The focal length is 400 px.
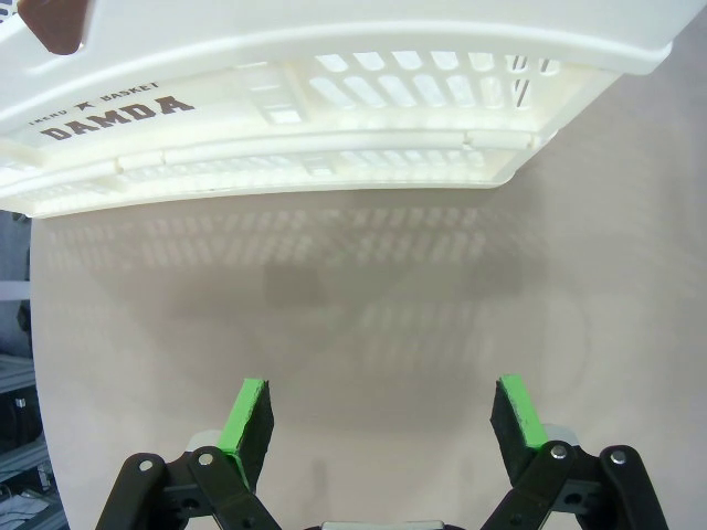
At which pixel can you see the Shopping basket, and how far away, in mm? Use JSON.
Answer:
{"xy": [333, 99], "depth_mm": 131}

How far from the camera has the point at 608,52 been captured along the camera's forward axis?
71mm

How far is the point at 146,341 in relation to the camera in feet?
0.842

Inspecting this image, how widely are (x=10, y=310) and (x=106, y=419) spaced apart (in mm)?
1620

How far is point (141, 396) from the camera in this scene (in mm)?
256

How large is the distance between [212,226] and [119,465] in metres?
0.207

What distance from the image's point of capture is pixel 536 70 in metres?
0.101

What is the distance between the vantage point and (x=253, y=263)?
0.250 metres

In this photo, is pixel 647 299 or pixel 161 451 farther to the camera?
pixel 161 451

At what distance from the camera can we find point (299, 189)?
0.245 meters

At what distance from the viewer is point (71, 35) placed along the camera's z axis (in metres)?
0.064

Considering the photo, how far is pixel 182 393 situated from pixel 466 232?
21.8 cm

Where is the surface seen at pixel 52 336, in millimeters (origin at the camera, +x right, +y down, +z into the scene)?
(-250, 53, 266)

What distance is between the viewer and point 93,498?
0.260 metres

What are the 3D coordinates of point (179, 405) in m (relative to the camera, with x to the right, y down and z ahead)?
(-0.121, 0.094, 0.253)

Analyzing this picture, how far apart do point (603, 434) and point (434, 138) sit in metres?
0.233

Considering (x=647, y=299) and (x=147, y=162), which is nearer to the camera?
(x=147, y=162)

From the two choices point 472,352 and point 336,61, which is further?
point 472,352
